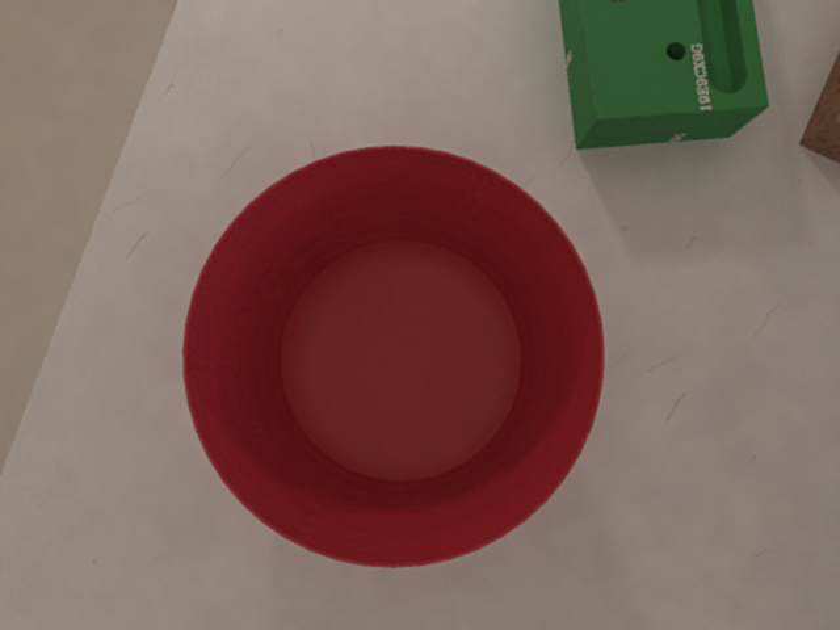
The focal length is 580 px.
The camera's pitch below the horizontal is 84 deg.
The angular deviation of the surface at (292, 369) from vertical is 90 deg.
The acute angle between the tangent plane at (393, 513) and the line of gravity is 10 deg.
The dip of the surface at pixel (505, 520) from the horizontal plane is 87 deg.
